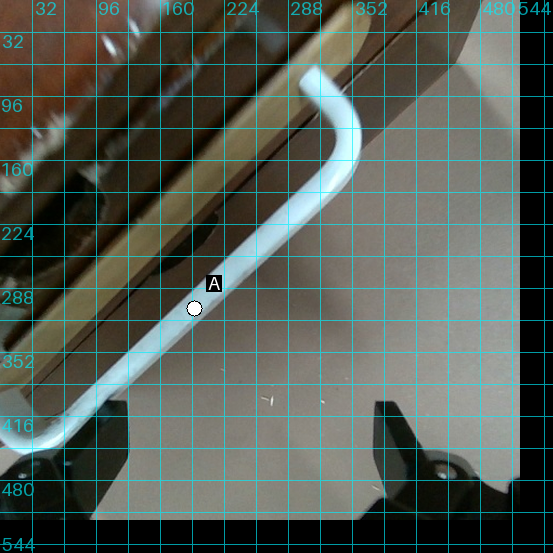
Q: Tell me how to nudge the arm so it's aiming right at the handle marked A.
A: Left: 0.5 inches and up: 2.1 inches.
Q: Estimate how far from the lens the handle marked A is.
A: 4.8 inches.
